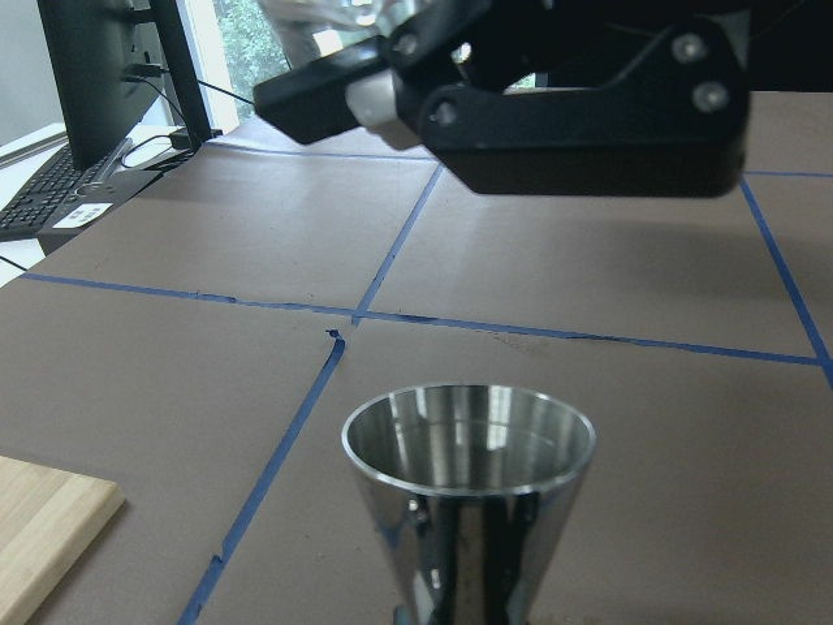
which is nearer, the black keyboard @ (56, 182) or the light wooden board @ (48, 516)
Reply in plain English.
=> I'd say the light wooden board.
